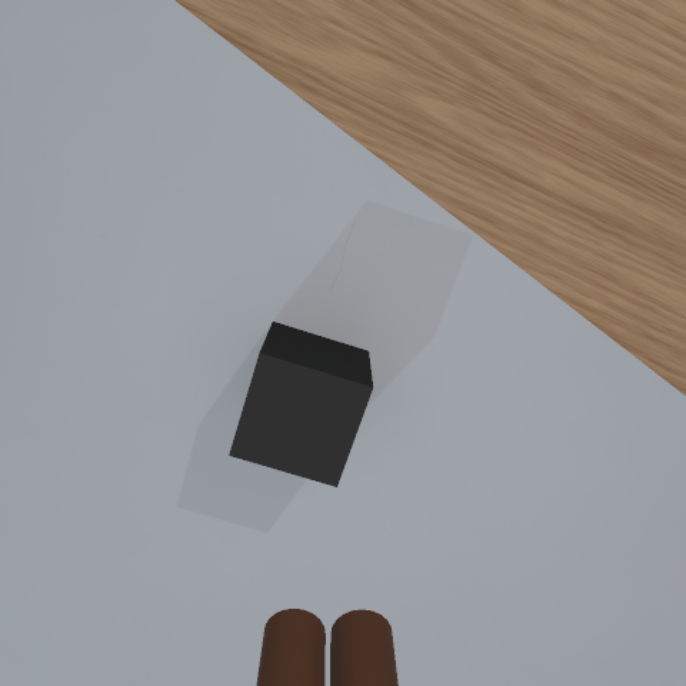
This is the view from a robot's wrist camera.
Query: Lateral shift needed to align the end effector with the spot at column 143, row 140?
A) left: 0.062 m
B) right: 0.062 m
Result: A
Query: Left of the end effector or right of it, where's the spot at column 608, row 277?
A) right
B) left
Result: A
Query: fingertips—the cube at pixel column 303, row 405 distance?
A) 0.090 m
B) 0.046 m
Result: A
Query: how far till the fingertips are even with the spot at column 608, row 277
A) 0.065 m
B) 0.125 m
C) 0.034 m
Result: B
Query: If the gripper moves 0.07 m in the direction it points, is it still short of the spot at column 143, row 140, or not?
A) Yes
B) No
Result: A
